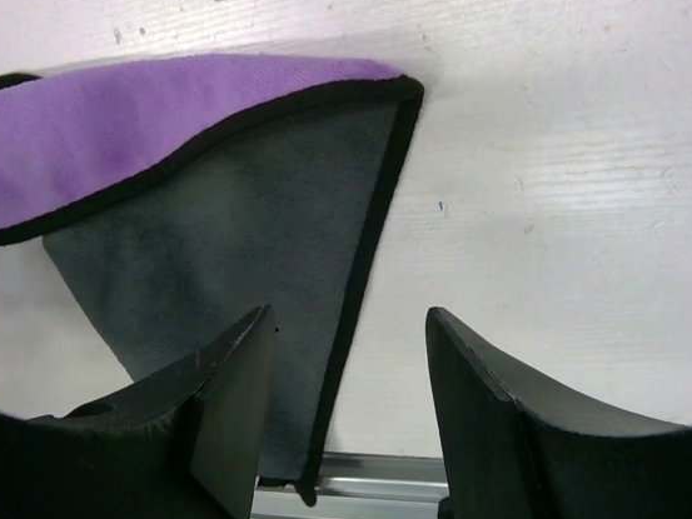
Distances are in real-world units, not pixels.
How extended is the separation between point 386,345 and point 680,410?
157 millimetres

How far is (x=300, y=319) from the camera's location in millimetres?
286

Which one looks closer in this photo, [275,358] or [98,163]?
[98,163]

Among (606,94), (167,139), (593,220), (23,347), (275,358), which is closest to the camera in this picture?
(606,94)

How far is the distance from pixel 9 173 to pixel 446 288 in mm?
242

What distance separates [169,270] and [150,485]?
24.5cm

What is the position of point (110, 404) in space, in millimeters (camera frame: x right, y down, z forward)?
(-37, 23, 78)

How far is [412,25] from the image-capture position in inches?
8.37

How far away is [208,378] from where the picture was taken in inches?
3.58

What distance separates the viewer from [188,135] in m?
0.240

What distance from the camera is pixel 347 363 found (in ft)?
0.961

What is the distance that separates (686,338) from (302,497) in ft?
0.838

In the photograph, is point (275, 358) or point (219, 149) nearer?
point (219, 149)

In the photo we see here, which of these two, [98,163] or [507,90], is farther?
[98,163]

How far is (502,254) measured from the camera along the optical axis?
0.242m

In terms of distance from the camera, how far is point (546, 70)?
0.206 m

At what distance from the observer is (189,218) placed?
11.00 inches

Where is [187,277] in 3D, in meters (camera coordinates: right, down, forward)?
(-0.094, 0.010, 0.292)

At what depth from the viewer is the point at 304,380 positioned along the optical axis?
11.80 inches

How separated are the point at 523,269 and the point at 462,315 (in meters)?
0.041

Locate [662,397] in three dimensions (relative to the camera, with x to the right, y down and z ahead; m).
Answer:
(0.164, 0.071, 0.250)

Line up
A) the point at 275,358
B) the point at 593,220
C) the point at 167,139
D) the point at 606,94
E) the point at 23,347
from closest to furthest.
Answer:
the point at 606,94 → the point at 593,220 → the point at 167,139 → the point at 275,358 → the point at 23,347

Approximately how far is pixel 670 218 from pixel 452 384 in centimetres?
16.5
